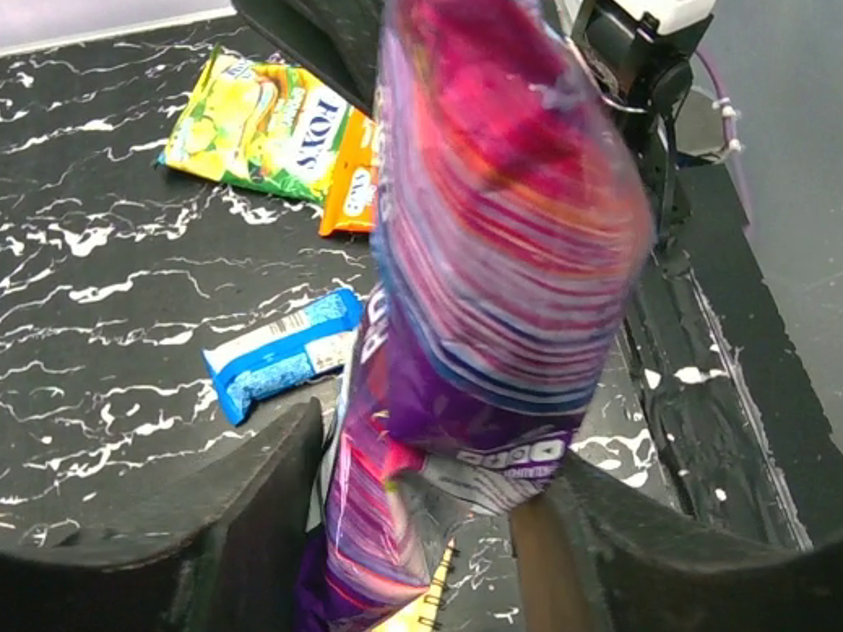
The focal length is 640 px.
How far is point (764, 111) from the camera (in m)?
0.57
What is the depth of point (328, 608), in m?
0.11
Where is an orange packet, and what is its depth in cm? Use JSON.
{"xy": [350, 210], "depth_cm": 52.3}
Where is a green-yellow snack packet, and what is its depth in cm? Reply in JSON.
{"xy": [259, 127], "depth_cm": 55.1}
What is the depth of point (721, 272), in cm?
51.0
